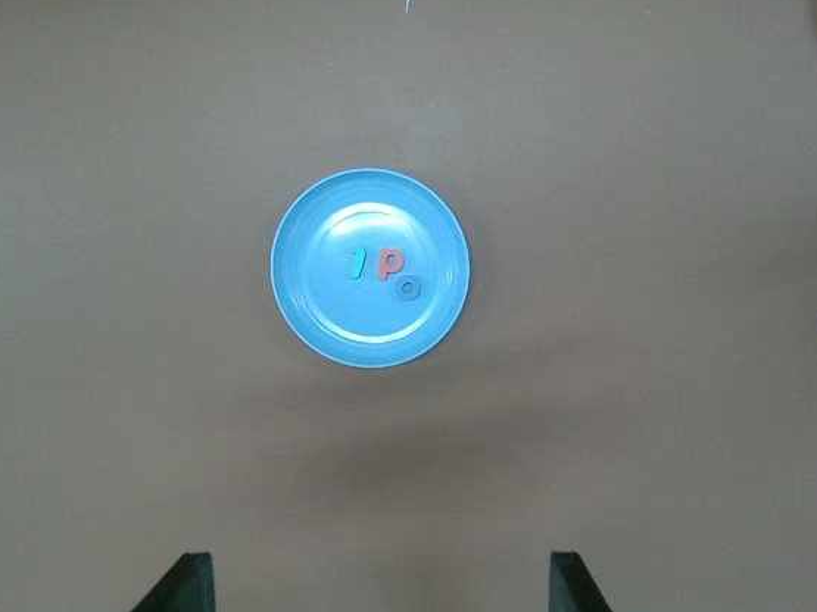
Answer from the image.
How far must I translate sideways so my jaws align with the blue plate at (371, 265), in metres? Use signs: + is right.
-0.040
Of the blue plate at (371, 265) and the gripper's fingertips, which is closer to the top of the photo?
the blue plate at (371, 265)
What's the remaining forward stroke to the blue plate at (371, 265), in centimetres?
43.0
